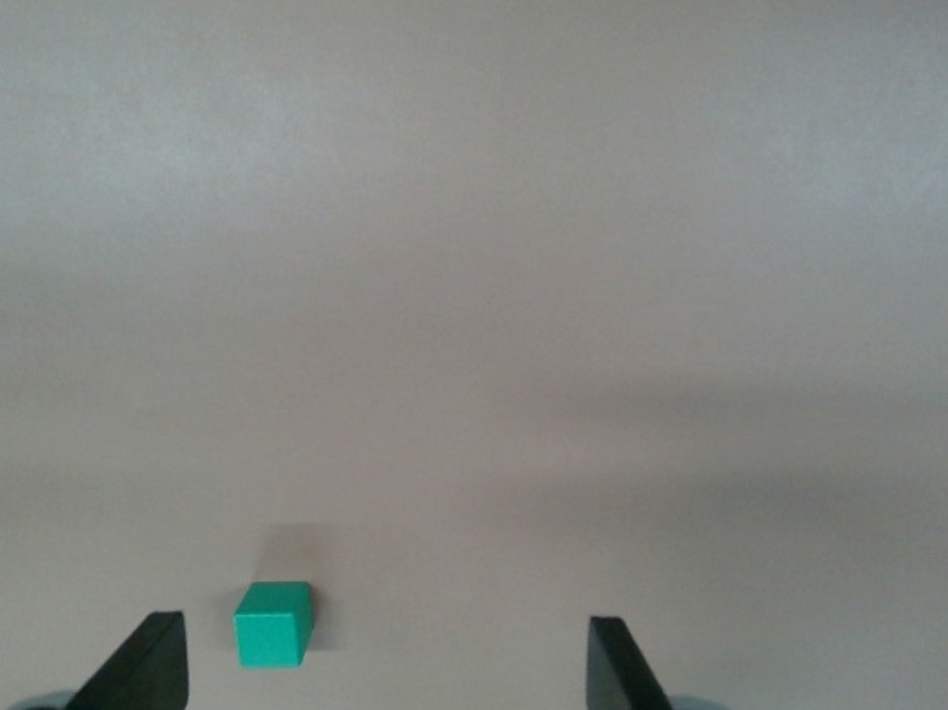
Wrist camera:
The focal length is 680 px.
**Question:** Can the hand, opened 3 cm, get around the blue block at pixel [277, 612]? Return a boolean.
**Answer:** False

